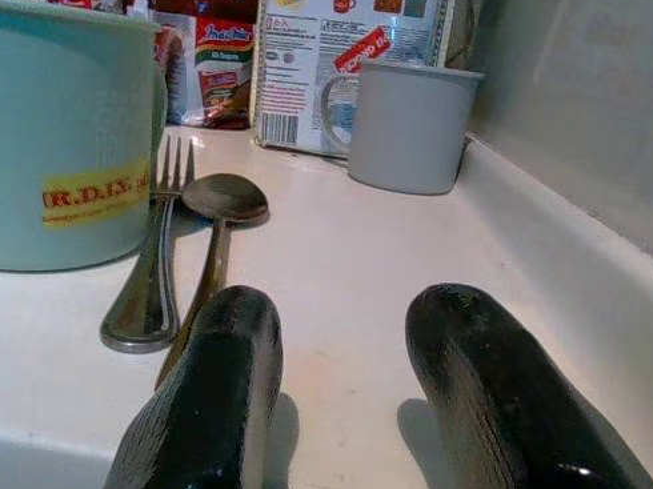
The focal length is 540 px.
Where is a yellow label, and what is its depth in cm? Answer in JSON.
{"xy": [88, 196], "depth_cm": 17.4}
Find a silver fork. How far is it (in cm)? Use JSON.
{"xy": [141, 320], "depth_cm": 15.1}
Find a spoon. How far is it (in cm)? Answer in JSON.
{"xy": [224, 199], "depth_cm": 25.6}
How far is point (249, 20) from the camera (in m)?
0.496
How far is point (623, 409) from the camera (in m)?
0.138
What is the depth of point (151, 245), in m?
0.198
